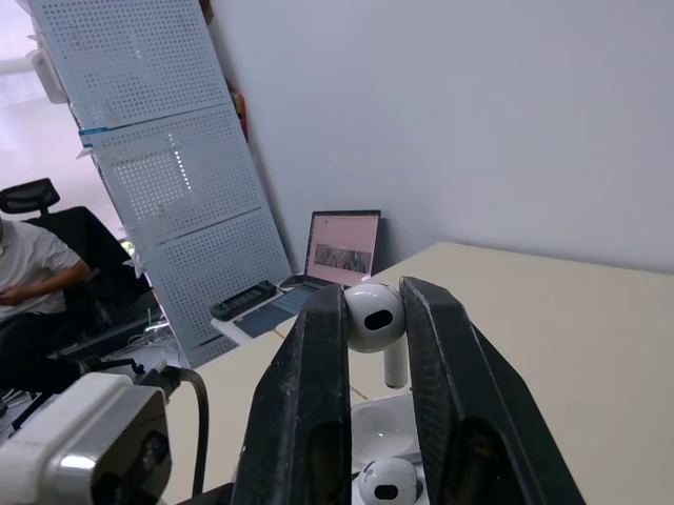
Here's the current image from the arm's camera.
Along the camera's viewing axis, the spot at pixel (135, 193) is 1.2m out.
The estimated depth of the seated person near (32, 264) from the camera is 1.6m.
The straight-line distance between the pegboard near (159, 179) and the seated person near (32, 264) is 0.7m.
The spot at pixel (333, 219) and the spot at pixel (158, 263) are 0.6m apart.
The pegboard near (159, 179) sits 1.3m from the camera.
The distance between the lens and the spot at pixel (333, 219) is 1.1m.
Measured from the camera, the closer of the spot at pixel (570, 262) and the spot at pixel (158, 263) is the spot at pixel (570, 262).
